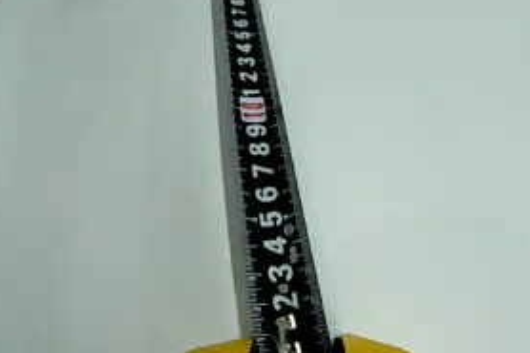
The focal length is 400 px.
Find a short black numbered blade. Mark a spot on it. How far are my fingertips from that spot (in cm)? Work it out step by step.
Where the fingertips would meet: at (309, 321), depth: about 12.5 cm
Short black numbered blade: at (273, 258), depth: about 13.6 cm
Forward = object depth - fingertip depth = 13.6 - 12.5 = 1.1 cm
Right of the fingertips: about -1.2 cm
Down from the fingertips: about -1.9 cm
Total distance = sqrt(forward^2 + right^2 + down^2) = sqrt(1.1^2 + (-1.2)^2 + (-1.9)^2) = 2.5 cm
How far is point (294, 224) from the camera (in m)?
0.146
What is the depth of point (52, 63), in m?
0.197
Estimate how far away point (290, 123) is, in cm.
18.1
